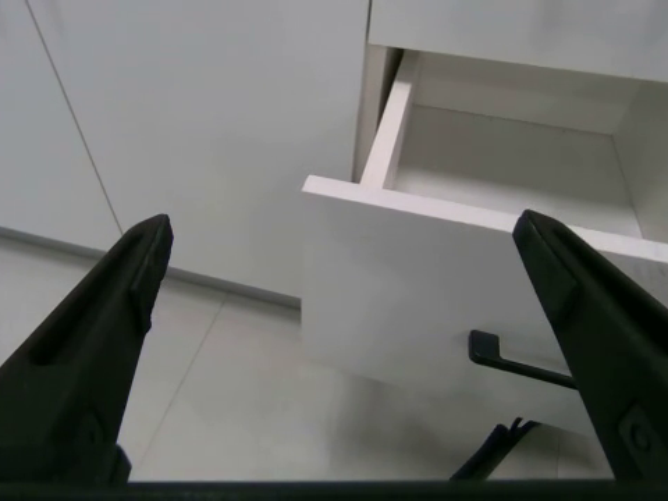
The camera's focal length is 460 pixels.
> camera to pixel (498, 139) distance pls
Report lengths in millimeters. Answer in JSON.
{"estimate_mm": 603}
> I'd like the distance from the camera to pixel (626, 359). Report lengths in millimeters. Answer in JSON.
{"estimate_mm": 87}
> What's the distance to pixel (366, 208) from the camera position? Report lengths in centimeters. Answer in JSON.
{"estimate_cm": 25.4}
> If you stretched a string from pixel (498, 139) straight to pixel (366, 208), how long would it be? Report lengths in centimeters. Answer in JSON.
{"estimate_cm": 41.8}
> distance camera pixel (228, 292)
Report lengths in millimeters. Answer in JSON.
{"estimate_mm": 863}
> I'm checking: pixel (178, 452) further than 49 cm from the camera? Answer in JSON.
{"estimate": true}
